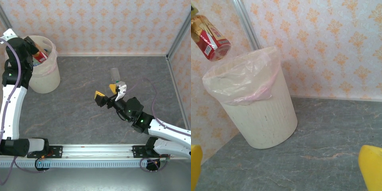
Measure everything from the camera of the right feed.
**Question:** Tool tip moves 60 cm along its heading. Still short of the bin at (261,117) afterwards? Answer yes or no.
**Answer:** no

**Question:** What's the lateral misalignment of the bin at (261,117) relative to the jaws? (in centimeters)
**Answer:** left by 6.0 cm

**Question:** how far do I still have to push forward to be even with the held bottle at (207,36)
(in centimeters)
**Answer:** around 29.2 cm

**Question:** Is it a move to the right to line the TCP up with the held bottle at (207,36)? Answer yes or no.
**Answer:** no

